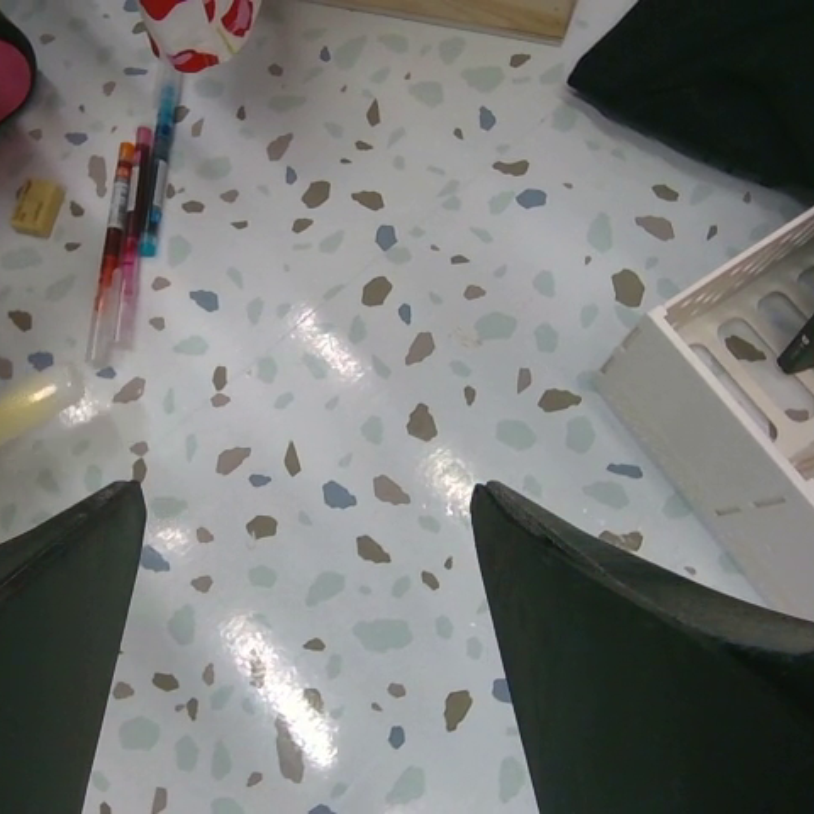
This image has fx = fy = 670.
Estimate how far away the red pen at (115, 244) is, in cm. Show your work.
True size ≈ 13.9 cm
Edges: (97, 365), (131, 145)
Size in pixels = √((131 - 97)² + (365 - 145)²) = 223 px
Depth = focal length × true size / size in pixels = 670 × 13.9 / 223 = 41.8 cm
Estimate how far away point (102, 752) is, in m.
0.330
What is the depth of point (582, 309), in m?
0.344
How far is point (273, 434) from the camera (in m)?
0.355
